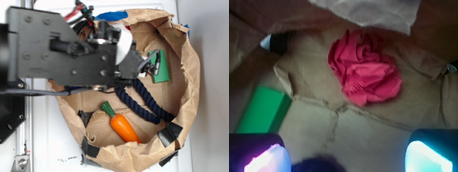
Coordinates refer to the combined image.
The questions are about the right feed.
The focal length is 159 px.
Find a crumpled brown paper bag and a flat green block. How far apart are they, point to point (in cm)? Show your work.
Crumpled brown paper bag: pixel (365, 124), depth ≈ 13.4 cm
Flat green block: pixel (261, 110), depth ≈ 13.4 cm
Difference across the image ≈ 8.9 cm
Depth difference = 13.4 - 13.4 = 0.0 cm
Straight-line distance = sqrt(difference across the image^2 + depth difference^2) = sqrt(8.9^2 + 0.0^2) = 8.9 cm
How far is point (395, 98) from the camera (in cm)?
13.2
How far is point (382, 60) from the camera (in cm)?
11.6
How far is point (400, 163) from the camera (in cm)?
12.2
